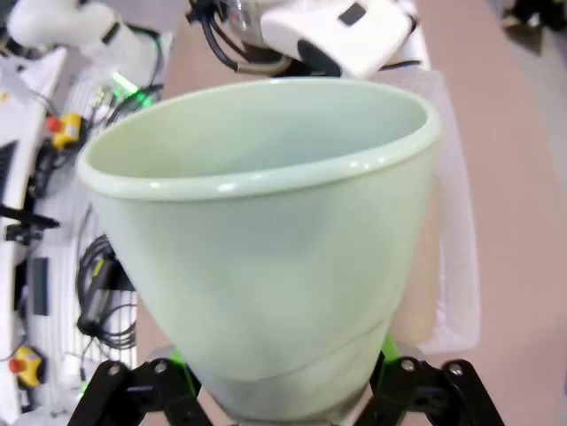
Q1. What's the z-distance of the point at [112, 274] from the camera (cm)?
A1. 57.0 centimetres

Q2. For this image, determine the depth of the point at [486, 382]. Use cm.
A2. 29.7 centimetres

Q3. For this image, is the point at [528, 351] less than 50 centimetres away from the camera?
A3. Yes

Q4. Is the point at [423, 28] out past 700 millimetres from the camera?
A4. No

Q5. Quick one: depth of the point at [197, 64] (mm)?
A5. 485 millimetres

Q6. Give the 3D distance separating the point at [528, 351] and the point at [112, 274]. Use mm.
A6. 699 millimetres

